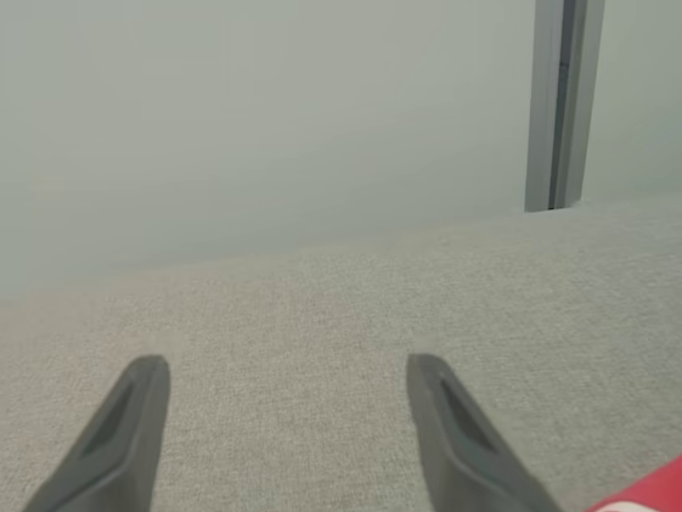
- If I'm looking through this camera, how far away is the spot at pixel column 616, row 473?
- 204 millimeters
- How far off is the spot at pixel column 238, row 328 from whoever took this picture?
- 324 millimeters
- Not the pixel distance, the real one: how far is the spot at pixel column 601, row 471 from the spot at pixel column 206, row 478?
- 145 millimeters
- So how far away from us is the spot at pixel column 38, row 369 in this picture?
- 316 millimeters
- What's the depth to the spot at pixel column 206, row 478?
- 223 millimeters
